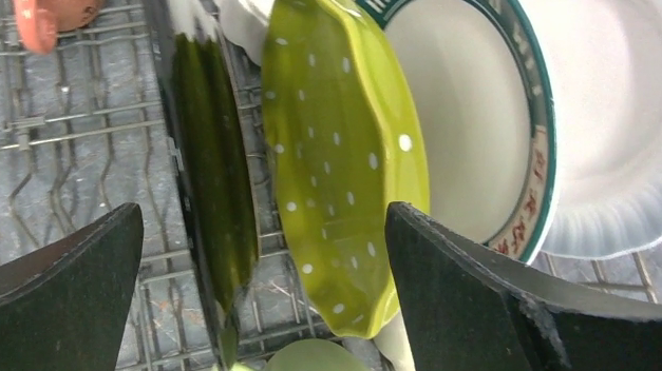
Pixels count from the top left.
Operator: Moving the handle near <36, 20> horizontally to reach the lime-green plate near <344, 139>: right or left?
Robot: right
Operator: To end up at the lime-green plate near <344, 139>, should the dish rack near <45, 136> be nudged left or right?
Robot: right
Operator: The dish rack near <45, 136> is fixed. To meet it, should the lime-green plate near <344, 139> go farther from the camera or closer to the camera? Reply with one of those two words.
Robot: farther
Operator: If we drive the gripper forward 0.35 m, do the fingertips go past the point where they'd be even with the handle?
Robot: Yes.
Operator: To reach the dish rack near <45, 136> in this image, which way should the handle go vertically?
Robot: down
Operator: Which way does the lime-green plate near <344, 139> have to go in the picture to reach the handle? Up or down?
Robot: up
